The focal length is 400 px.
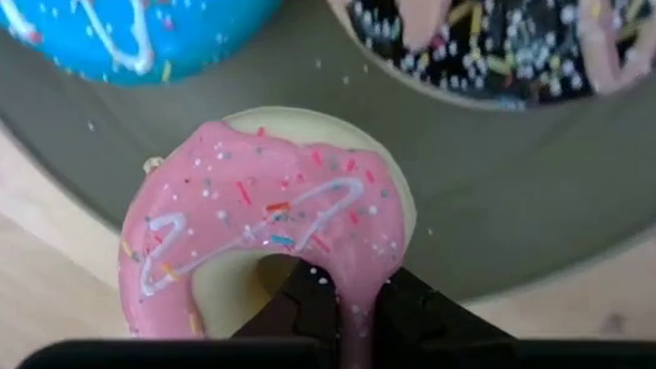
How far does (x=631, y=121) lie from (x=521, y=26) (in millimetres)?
54

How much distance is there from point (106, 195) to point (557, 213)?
0.15 metres

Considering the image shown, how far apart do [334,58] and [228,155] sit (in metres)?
0.04

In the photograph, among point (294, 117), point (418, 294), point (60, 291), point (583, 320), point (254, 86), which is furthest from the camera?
point (60, 291)

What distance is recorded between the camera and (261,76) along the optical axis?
117mm

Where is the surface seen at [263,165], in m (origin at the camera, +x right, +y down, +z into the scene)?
(-0.015, -0.004, 0.089)

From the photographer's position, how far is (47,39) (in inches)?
3.32

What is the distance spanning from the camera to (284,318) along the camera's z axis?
0.06 m

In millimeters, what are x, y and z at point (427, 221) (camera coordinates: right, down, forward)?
(32, 12, 135)

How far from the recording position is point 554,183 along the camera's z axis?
0.394 feet

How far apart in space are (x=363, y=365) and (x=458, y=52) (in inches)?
2.58

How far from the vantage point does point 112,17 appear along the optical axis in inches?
3.15

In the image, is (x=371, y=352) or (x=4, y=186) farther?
(x=4, y=186)

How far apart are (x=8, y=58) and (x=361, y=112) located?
120 mm

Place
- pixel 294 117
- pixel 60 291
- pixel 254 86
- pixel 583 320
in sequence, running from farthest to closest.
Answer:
pixel 60 291, pixel 583 320, pixel 254 86, pixel 294 117

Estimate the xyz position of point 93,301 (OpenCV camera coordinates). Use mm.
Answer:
(-124, 62, 203)

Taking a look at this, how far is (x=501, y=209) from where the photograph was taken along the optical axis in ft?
0.42

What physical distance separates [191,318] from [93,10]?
7.3 centimetres

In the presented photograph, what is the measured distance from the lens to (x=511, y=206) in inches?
4.97

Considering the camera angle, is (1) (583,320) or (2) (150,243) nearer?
(2) (150,243)

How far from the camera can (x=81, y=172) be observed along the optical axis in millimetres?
137

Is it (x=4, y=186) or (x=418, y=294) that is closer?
(x=418, y=294)

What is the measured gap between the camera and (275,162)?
8.9 centimetres
